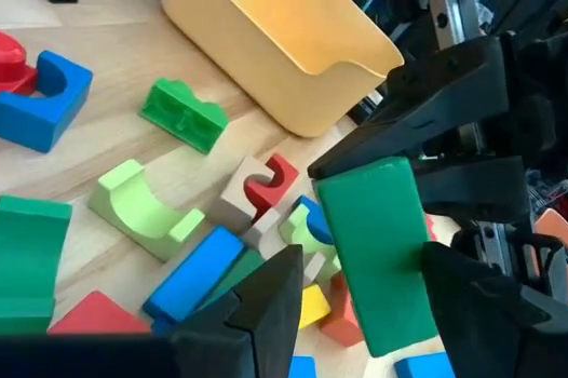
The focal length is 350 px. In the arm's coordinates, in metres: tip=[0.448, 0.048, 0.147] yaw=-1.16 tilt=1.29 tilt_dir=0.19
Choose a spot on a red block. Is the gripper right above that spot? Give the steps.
Red block: pixel (96, 316)
Going straight down, the gripper lands at: (355, 258)
Error right in the picture ≈ -0.056 m
Error up in the picture ≈ 0.002 m
Picture right, in the arm's axes = (cos(yaw), sin(yaw)) = (cos(-1.16), sin(-1.16)) = (0.399, -0.917)
Picture up, in the arm's axes = (-sin(yaw), cos(yaw)) = (0.917, 0.399)
Move = error right × picture right + error up × picture up = -0.056 × (0.399, -0.917) + 0.002 × (0.917, 0.399) = (-0.021, 0.052) m
Goal = tip + move = (0.448, 0.048) + (-0.021, 0.052) = (0.427, 0.100) m
Length of the move = √((-0.021)² + 0.052²) = 0.056 m
Lined up (within 0.02 m)? 0.056 ≥ 0.02, so no
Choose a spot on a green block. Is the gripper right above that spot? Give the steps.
Green block: pixel (369, 196)
Going straight down, the gripper lands at: (355, 258)
Error right in the picture ≈ -0.005 m, ignoring height (the point only appears right of the landing spot because of the viewpoint)
Error up in the picture ≈ 0.014 m
Picture right, in the arm's axes = (cos(yaw), sin(yaw)) = (cos(-1.16), sin(-1.16)) = (0.399, -0.917)
Picture up, in the arm's axes = (-sin(yaw), cos(yaw)) = (0.917, 0.399)
Move = error right × picture right + error up × picture up = -0.005 × (0.399, -0.917) + 0.014 × (0.917, 0.399) = (0.011, 0.010) m
Goal = tip + move = (0.448, 0.048) + (0.011, 0.010) = (0.459, 0.058) m
Length of the move = √(0.011² + 0.010²) = 0.015 m
Lined up (within 0.02 m)? 0.015 < 0.02, so yes
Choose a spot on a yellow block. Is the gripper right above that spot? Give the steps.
Yellow block: pixel (314, 302)
Going straight down, the gripper lands at: (355, 258)
Error right in the picture ≈ 0.077 m, ignoring height (the point only appears left of the landing spot because of the viewpoint)
Error up in the picture ≈ 0.079 m, ignoring height (the point only appears below the landing spot because of the viewpoint)
Picture right, in the arm's axes = (cos(yaw), sin(yaw)) = (cos(-1.16), sin(-1.16)) = (0.399, -0.917)
Picture up, in the arm's axes = (-sin(yaw), cos(yaw)) = (0.917, 0.399)
Move = error right × picture right + error up × picture up = 0.077 × (0.399, -0.917) + 0.079 × (0.917, 0.399) = (0.103, -0.039) m
Goal = tip + move = (0.448, 0.048) + (0.103, -0.039) = (0.551, 0.009) m
Length of the move = √(0.103² + (-0.039)²) = 0.110 m
Lined up (within 0.02 m)? 0.110 ≥ 0.02, so no
